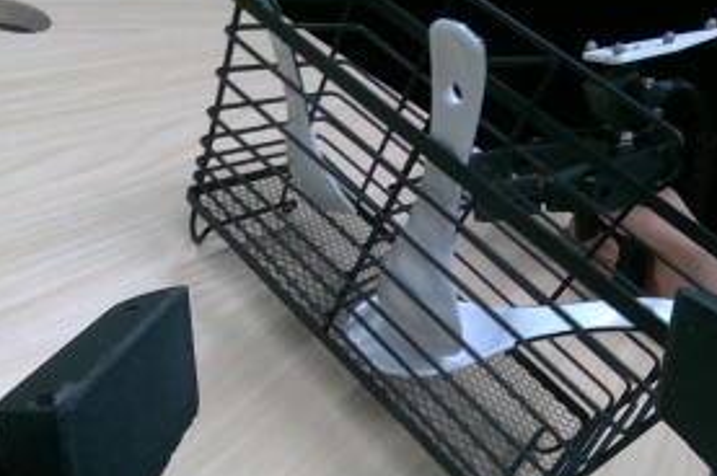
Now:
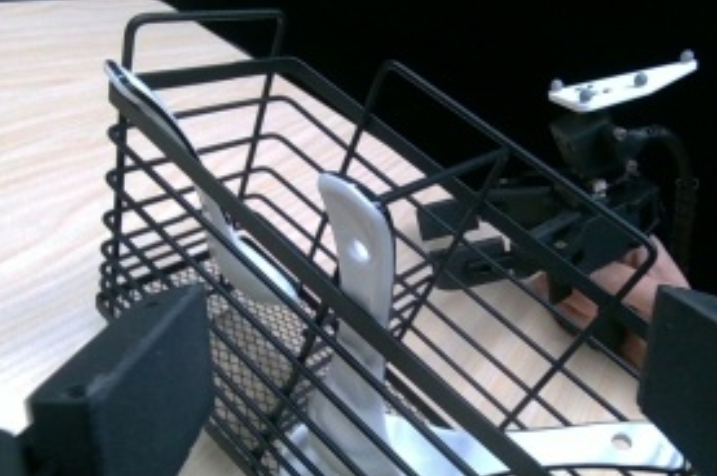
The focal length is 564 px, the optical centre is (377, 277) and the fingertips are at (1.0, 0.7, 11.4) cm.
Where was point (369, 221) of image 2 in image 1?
[470, 54]
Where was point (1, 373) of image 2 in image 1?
[101, 252]
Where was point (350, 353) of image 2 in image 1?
[431, 197]
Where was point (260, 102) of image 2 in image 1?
[339, 28]
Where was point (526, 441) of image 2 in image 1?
[566, 310]
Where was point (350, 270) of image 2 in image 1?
[443, 116]
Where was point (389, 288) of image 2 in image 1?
[473, 134]
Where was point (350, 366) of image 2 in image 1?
[432, 206]
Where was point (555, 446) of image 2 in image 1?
[588, 313]
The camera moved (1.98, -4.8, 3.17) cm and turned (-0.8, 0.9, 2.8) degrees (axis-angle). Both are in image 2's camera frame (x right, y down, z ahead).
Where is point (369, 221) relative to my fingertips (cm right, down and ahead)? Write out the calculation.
Same point in image 1: (470, 54)
Lens distortion: small
Corrected for the turn = (470, 54) rotated by (0.8, -0.9, -2.8) degrees = (450, 41)
Parallax in y = 41 − 221 = -180 px
Pixels from centre = 41 − 277 = -236 px
Depth = (focal length × move down − pixels from centre × move ahead) ÷ parallax = (564 × (-4.8) − (-236) × 3.17) ÷ (-180) = (-2707.2 − (-748.12)) ÷ (-180) = -1959.08 ÷ (-180) = 10.9 cm
Right of the camera = (x − centre x) × depth ÷ focal length = (369 − 377) × 10.9 ÷ 564 = -0.2 cm
Down from the camera = (y − centre y) × depth ÷ focal length = (221 − 277) × 10.9 ÷ 564 = -1.1 cm
Offset = (right, down, depth) − fingertips = (-0.2, -1.1, 10.9) − (1.0, 0.7, 11.4) = (-1.2, -1.8, -0.5) cm
Would closing now pinch that exact spot? no
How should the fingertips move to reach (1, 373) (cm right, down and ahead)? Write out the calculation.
Same point in image 1: (101, 252)
Lens distortion: small
Corrected for the turn = (101, 252) rotated by (0.8, -0.9, -2.8) degrees = (89, 258)
Parallax in y = 258 − 373 = -115 px
Pixels from centre = 258 − 277 = -19 px
Depth = (focal length × move down − pixels from centre × move ahead) ÷ parallax = (564 × (-4.8) − (-19) × 3.17) ÷ (-115) = (-2707.2 − (-60.23)) ÷ (-115) = -2646.97 ÷ (-115) = 23.0 cm
Right of the camera ≈ -15.5 cm
Down from the camera ≈ 4.0 cm
Offset = (right, down, depth) − fingertips = (-15.5, 4.0, 23.0) − (1.0, 0.7, 11.4) = (-16.5, 3.3, 11.6) cm
Would closing now pinch that exact spot? no
